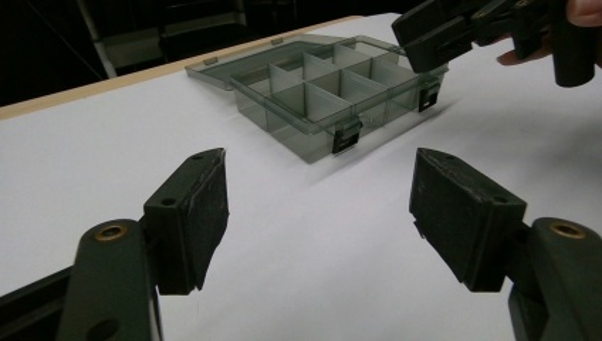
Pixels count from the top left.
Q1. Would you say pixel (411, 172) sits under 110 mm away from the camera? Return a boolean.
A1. false

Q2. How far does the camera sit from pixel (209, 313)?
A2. 167 mm

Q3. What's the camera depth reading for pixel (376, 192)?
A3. 237 mm

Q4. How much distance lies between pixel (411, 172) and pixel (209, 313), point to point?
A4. 184 mm

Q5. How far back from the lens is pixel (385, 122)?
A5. 308 mm

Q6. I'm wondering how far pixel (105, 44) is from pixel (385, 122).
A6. 1547 mm

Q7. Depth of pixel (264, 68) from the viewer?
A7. 335 mm

